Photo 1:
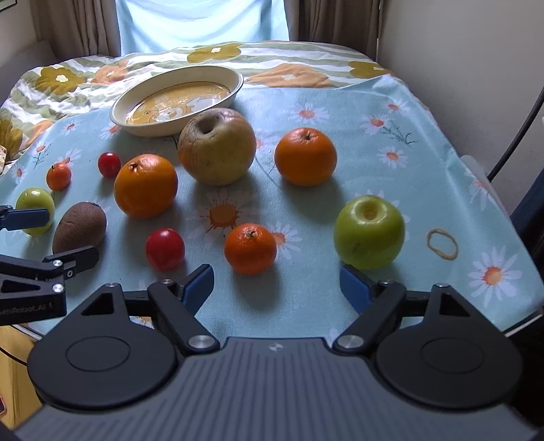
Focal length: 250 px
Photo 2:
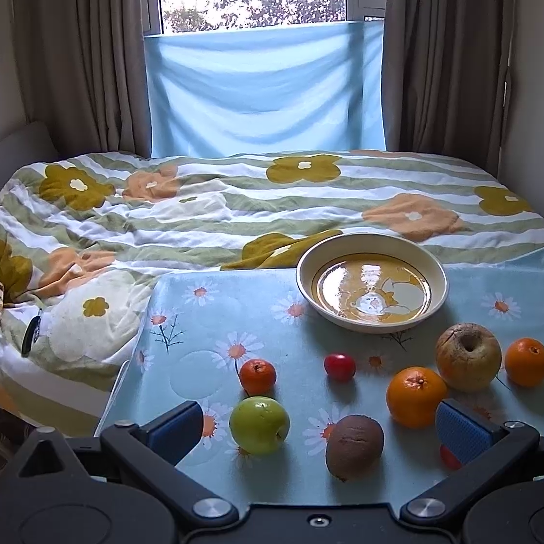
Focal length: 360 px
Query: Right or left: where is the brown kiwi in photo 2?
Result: right
